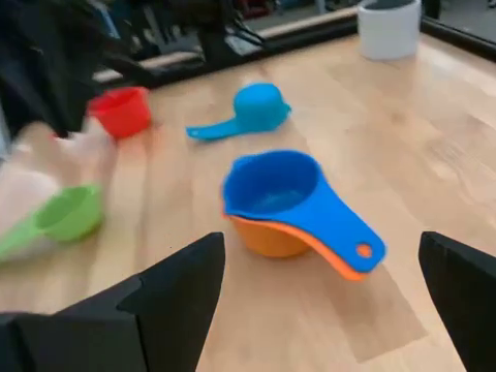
Filling the blank in 'the red cup at pixel (120, 109) is to the ___ of the light blue cup at pixel (262, 110)', which word makes it true, right or left?
=> Left.
To make the red cup at pixel (120, 109) bump the light blue cup at pixel (262, 110) by a sideways shove, should the shove go leftward or rightward, as the camera sees it?
=> Rightward.
